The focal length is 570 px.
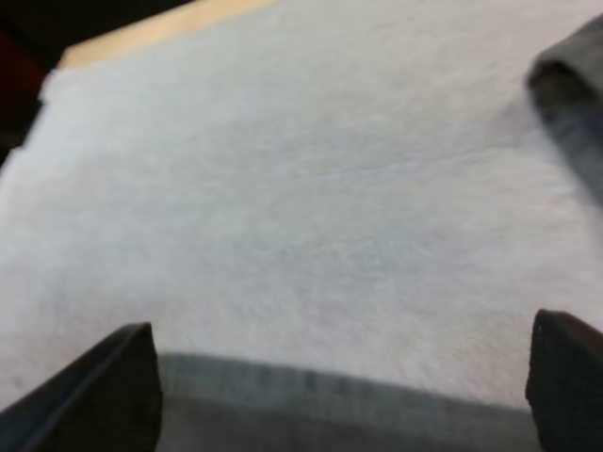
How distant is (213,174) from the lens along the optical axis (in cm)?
43.7

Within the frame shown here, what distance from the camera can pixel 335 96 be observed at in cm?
40.5

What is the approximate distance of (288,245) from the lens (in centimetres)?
36.8

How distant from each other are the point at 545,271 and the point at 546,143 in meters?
0.073

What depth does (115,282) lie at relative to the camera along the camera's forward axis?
17.32 inches

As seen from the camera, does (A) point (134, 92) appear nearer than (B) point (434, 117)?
No

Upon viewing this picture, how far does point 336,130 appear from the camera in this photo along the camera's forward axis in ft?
1.280

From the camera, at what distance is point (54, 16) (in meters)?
0.711

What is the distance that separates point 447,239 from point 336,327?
0.257ft

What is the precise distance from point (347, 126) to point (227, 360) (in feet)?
0.563

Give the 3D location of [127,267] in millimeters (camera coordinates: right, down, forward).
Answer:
(-138, 25, 440)

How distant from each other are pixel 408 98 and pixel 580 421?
1.000 ft

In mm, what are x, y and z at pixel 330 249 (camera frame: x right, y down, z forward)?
(13, 9, 350)

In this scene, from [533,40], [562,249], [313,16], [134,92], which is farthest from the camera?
[134,92]

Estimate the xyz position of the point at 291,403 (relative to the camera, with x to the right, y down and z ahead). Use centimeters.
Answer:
(-0.9, 9.3, 31.8)

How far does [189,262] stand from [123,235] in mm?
84

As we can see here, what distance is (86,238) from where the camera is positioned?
485 millimetres

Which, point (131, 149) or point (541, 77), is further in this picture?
point (131, 149)

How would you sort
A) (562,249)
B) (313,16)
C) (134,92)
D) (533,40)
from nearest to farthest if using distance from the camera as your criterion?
(562,249) < (533,40) < (313,16) < (134,92)

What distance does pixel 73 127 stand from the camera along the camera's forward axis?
57.8cm

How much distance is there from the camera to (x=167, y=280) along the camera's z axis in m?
0.412

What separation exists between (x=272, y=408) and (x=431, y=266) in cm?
11.9

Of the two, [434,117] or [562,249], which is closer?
[562,249]
